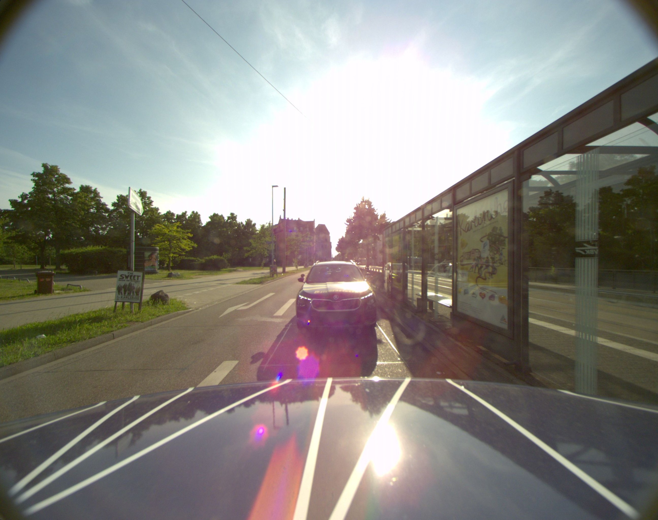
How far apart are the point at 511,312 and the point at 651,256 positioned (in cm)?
2895

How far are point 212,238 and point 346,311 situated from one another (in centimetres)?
5619

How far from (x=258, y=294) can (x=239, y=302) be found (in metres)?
2.40

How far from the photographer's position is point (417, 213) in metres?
6.63

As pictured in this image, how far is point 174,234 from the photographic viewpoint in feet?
92.0

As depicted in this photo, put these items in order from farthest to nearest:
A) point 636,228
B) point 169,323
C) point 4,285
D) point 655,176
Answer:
point 636,228
point 4,285
point 169,323
point 655,176

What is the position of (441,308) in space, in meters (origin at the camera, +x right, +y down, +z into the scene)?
(2.36, 0.97, 4.90)

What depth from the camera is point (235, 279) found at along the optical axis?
1960 cm

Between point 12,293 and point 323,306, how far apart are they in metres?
15.4

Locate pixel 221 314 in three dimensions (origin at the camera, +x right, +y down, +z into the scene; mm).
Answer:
(-3536, 1702, 7523)

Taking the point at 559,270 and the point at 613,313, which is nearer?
the point at 613,313

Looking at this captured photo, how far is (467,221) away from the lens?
3.57 m

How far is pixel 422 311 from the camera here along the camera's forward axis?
5.32m

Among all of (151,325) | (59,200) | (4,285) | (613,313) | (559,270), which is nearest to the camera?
(151,325)

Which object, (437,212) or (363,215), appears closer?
(437,212)

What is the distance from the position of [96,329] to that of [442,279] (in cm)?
2284

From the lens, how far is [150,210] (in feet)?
128

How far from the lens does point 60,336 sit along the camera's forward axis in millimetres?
4895

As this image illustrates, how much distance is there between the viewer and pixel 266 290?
13.5 m

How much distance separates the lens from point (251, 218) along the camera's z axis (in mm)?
61697

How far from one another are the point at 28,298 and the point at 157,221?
36895 millimetres

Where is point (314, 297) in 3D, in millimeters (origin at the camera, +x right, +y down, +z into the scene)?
(-329, 729, 4842)

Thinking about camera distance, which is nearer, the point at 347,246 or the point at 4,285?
the point at 4,285
